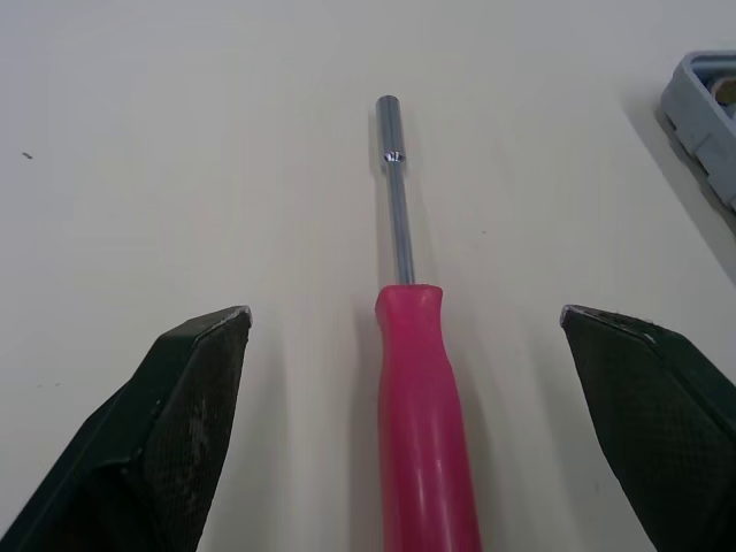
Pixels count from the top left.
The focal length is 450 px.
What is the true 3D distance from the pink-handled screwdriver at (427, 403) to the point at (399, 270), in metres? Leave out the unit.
0.049
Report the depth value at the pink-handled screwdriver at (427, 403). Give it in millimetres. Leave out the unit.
105
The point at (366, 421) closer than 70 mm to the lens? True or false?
False
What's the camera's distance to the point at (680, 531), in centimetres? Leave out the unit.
6.5
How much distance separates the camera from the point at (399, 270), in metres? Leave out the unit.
0.143
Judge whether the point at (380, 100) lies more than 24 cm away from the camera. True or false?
False
